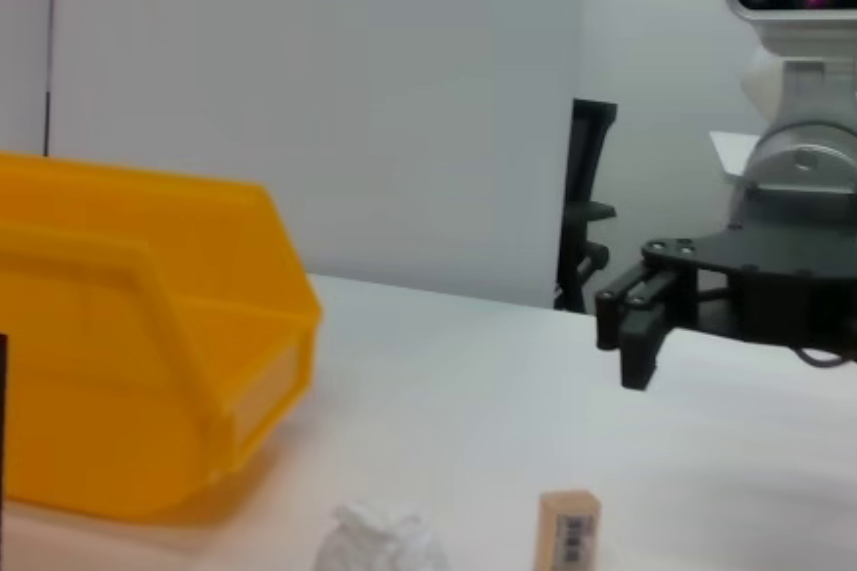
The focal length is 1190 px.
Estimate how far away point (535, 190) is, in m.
0.854
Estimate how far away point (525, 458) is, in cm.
57.2
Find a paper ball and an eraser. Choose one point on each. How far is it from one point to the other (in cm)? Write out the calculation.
Paper ball: at (378, 556), depth ≈ 41.5 cm
Eraser: at (568, 536), depth ≈ 45.2 cm
Difference in the image plane ≈ 7.2 cm
Depth difference = 45.2 − 41.5 = 3.7 cm
Total distance = √(difference in the image plane² + depth difference²) = √(7.2² + 3.7²) = 8.1 cm
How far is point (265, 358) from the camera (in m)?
0.506
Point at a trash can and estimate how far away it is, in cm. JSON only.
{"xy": [38, 321], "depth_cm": 46.9}
